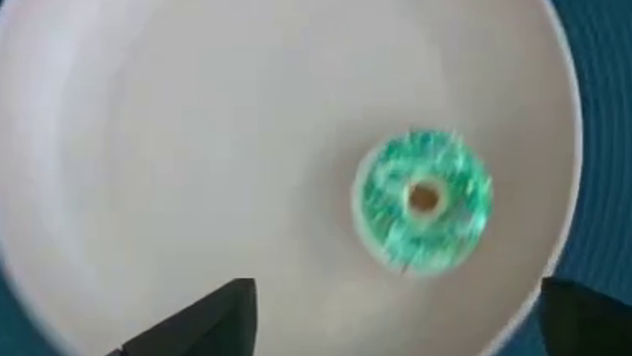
Is the tiny green donut near (424, 201) lost if only the right half of the frame is kept? no
Which way should the camera pan to bring the round pink plate near (166, 120) to the middle of the frame: left or right? left
